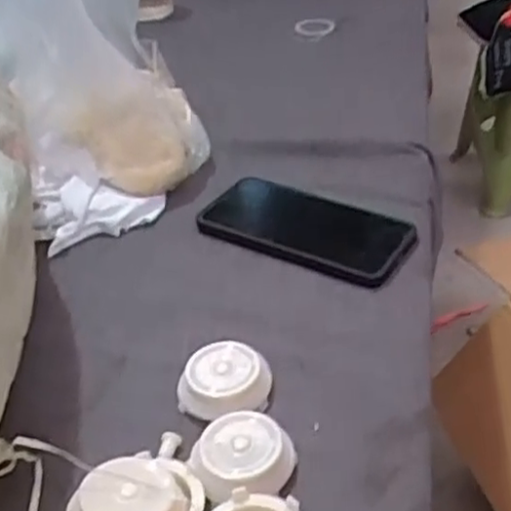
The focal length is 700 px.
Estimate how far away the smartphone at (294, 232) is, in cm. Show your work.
Opposite edges: (211, 202), (404, 260)
Physical size parallel to the image plane ≈ 15.9 cm
Size in the image = sqrt((404 - 211)^2 + (260 - 202)^2) = 202 px
Distance = focal length * physical size / size in the image = 700 * 15.9 / 202 = 55.1 cm
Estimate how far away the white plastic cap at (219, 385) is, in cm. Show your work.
Opposite edges: (177, 383), (272, 383)
Physical size parallel to the image plane ≈ 5.6 cm
Size in the image = 272 - 177 = 95 px
Distance = focal length * physical size / size in the image = 700 * 5.6 / 95 = 41.3 cm
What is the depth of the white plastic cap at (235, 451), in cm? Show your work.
Opposite edges: (187, 460), (297, 459)
Physical size parallel to the image plane ≈ 5.8 cm
Size in the image = sqrt((297 - 187)^2 + (460 - 459)^2) = 110 px
Distance = focal length * physical size / size in the image = 700 * 5.8 / 110 = 36.9 cm
